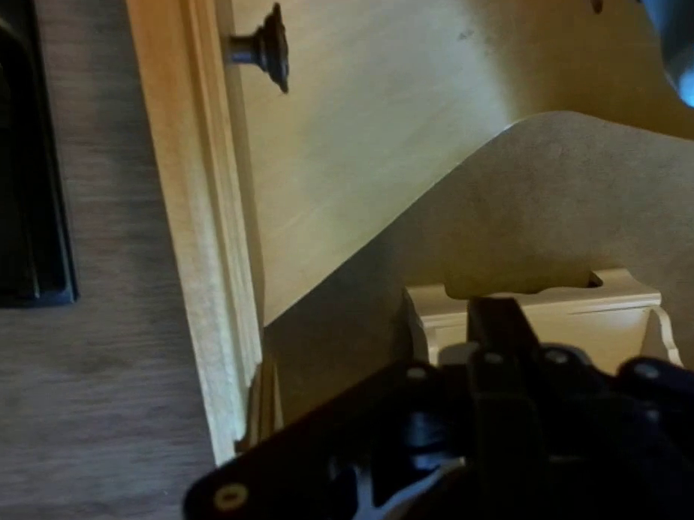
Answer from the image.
(1) Which one is closer to the lens, pixel (183, 428) or the dark round knob near (262, 47), in this image?
Solution: The dark round knob near (262, 47).
(2) Which one is closer to the lens, pixel (448, 246) or pixel (327, 213), in this image?
Solution: Pixel (327, 213).
(3) Which one is closer to the lens, pixel (523, 95) or pixel (218, 31), in this image?
Solution: Pixel (218, 31).
(4) Which one is closer to the lens, pixel (490, 192) or pixel (58, 173), in this image?
Solution: Pixel (58, 173).
(5) How much distance lies between the dark round knob near (262, 47) and pixel (58, 173), point to point?
Solution: Roughly 4.0in.
